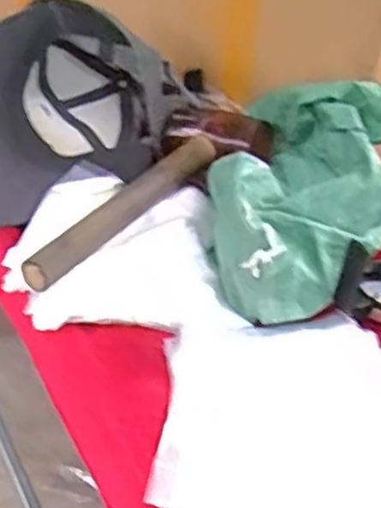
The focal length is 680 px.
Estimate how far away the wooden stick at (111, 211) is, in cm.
57.3
